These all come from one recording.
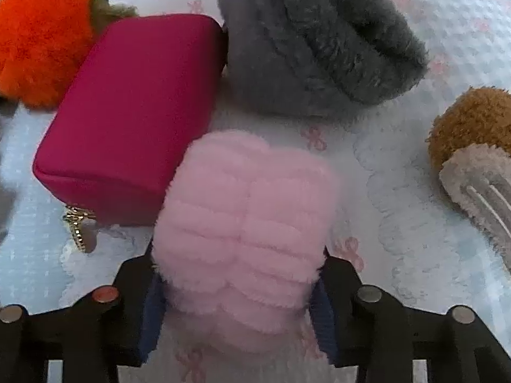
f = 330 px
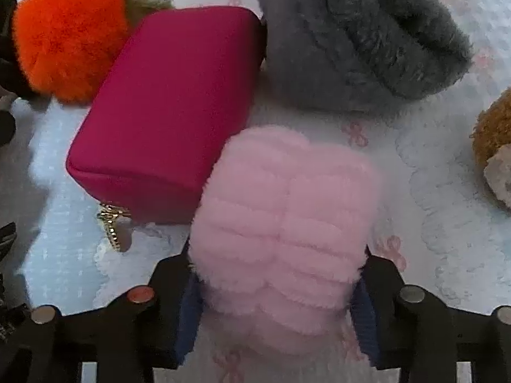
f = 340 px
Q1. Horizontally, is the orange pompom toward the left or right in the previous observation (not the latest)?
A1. left

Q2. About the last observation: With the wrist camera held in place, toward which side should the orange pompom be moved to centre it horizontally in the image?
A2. right

